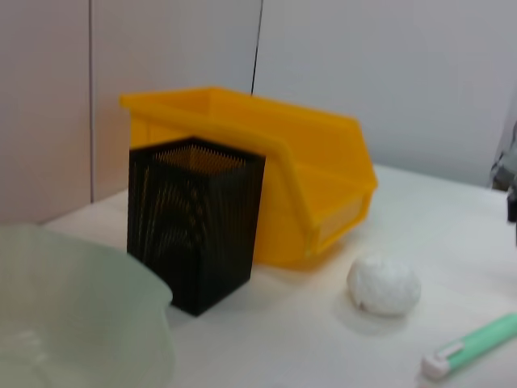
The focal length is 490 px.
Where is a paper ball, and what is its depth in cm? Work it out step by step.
Location: (383, 284)
Endpoints: (377, 314), (390, 257)
Size in pixels = sqrt((390 - 377)^2 + (314 - 257)^2) = 58 px
True size: about 4.5 cm
Distance from the camera = focal length * true size / size in pixels = 490 * 4.5 / 58 = 38.0 cm
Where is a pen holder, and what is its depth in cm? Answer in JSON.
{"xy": [194, 222], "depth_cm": 32.8}
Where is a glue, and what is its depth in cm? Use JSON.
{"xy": [472, 348], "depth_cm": 33.4}
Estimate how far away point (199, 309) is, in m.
0.35
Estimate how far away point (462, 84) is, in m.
0.74
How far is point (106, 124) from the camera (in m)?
0.50
